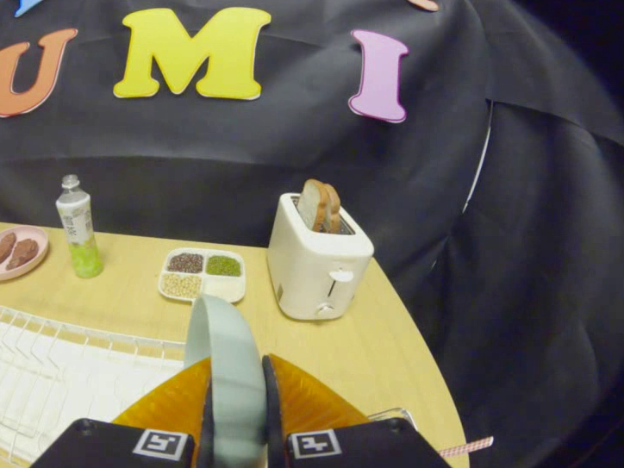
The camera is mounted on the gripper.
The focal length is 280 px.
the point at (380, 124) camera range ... 67.5 centimeters
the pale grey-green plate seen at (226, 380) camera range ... 9.9 centimeters
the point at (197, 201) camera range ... 64.0 centimeters
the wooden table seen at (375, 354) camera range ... 43.3 centimeters
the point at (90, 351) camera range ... 26.1 centimeters
